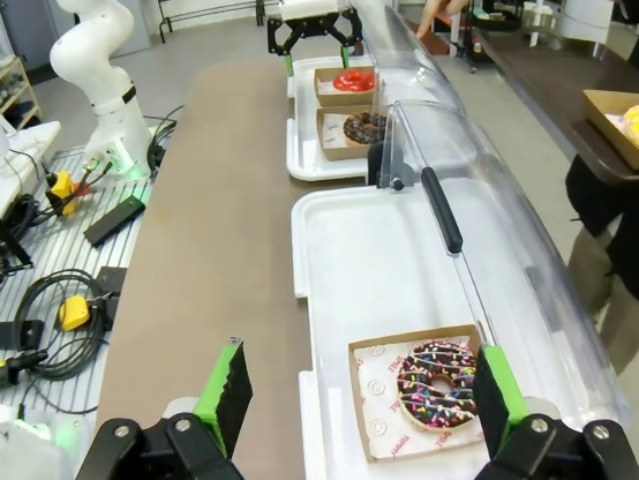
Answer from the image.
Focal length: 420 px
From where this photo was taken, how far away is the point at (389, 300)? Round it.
about 19 in
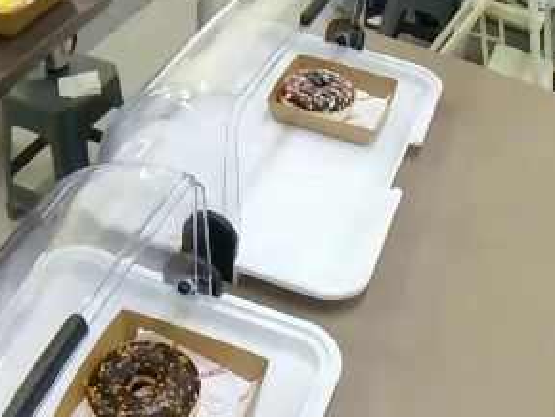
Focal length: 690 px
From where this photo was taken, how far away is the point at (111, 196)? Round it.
about 19 in
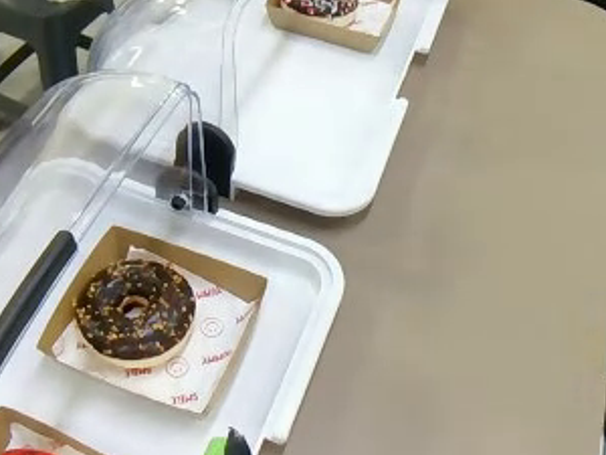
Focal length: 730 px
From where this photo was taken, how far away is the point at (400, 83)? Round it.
about 32 in
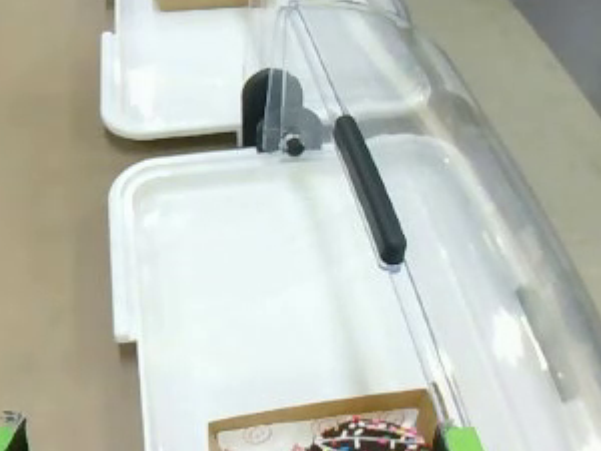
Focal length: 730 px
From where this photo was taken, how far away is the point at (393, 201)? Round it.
about 14 in
